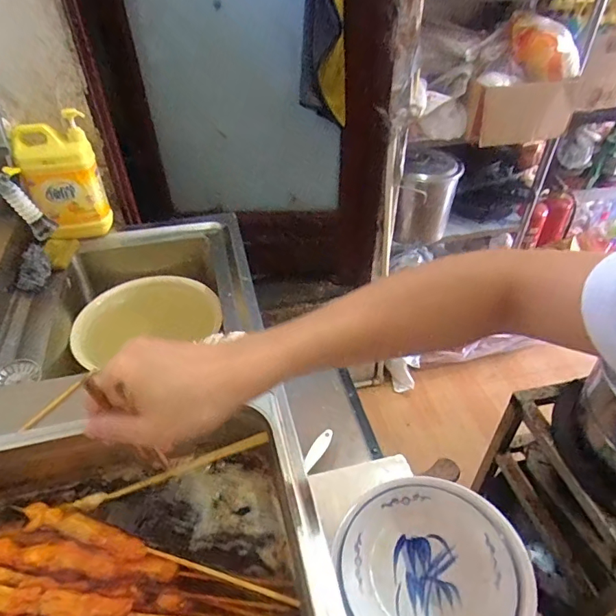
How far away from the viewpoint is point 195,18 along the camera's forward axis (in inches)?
49.16

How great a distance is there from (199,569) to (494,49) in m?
1.452

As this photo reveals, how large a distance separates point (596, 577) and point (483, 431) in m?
0.706

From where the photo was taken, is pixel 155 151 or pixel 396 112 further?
pixel 155 151

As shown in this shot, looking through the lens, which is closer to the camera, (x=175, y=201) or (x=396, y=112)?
(x=396, y=112)

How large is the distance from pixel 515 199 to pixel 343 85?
873 mm

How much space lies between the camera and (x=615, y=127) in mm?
1795

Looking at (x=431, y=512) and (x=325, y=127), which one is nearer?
(x=431, y=512)

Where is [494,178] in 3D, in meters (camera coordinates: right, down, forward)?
(0.658, -0.455, 1.644)

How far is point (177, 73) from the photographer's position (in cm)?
131.3

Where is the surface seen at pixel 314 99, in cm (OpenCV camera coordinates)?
(1.5, -49.3, 110.1)

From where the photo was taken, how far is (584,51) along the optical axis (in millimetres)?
1284

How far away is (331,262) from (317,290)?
0.363ft

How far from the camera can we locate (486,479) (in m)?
0.965

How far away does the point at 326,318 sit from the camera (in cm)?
31.8

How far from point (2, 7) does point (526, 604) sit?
120.5cm

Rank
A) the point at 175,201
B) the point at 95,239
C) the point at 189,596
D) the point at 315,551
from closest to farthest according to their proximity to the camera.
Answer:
1. the point at 315,551
2. the point at 189,596
3. the point at 95,239
4. the point at 175,201

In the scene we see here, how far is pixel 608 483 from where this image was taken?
27.13 inches

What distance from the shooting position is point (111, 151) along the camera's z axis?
1093 millimetres

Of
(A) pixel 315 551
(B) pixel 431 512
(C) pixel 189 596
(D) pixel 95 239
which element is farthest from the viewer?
(D) pixel 95 239

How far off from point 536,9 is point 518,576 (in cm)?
152.6

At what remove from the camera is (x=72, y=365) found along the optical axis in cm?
97.6

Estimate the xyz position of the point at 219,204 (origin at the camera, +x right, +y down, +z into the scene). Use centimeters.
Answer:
(-26.0, -30.5, 137.8)
